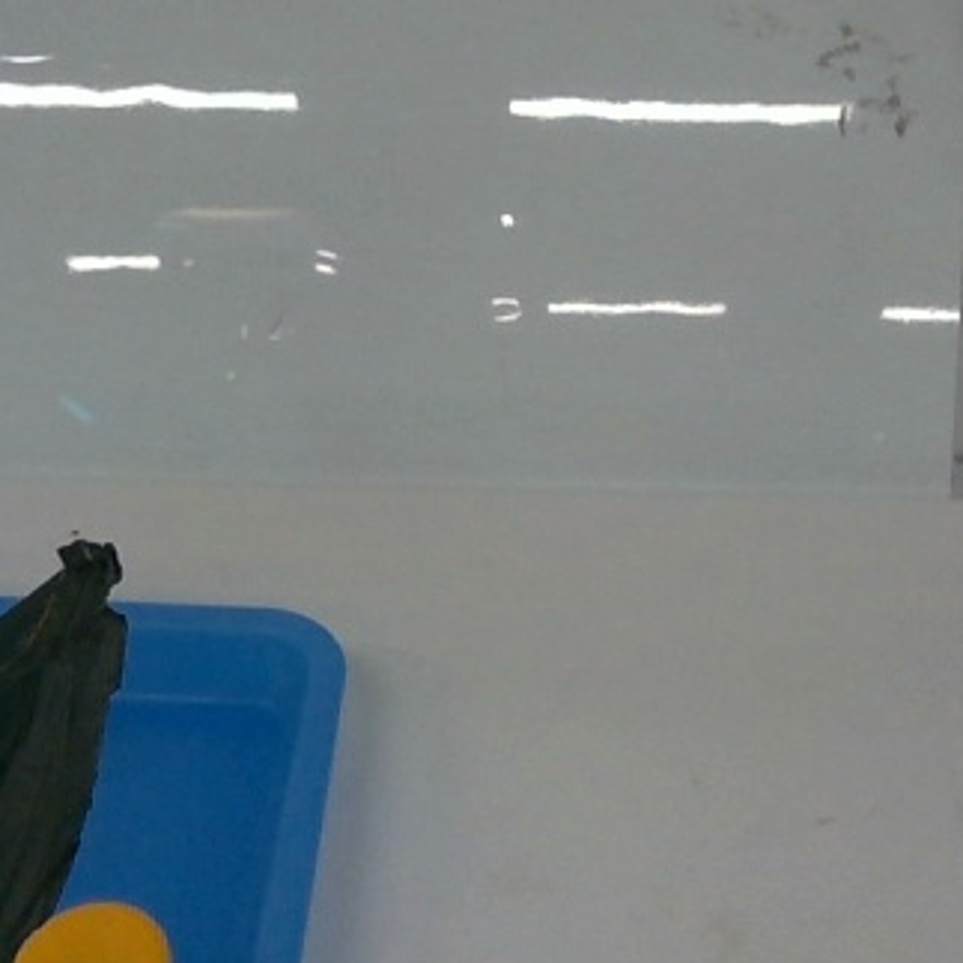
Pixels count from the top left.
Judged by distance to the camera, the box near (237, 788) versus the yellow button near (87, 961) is farther.
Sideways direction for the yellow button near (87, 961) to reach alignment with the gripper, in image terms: right.
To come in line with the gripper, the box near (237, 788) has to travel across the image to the right.
